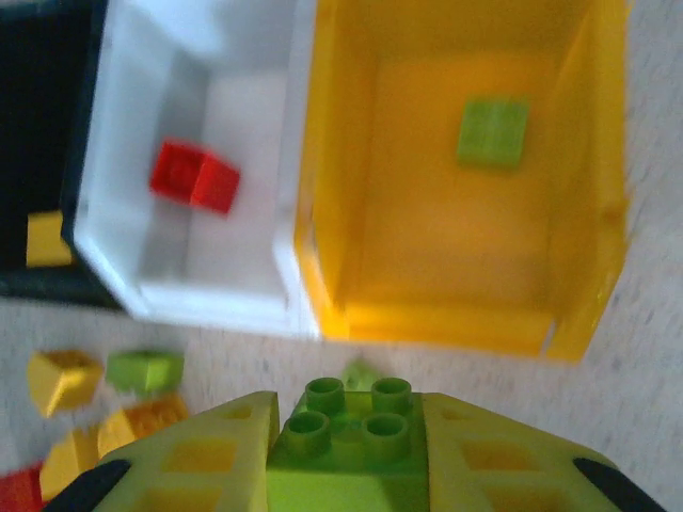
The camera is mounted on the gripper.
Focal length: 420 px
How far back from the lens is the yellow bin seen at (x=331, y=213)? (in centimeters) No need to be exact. Estimated at 18 centimeters.
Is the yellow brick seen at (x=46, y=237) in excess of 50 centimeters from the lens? No
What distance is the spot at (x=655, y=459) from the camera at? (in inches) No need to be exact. The depth is 8 inches.
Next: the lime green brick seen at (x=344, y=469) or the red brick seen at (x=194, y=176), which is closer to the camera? Going with the lime green brick.
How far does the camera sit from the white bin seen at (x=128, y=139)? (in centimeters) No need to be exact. Somewhere near 23 centimeters.
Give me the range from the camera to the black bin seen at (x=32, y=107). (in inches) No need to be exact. I'd estimate 11 inches.
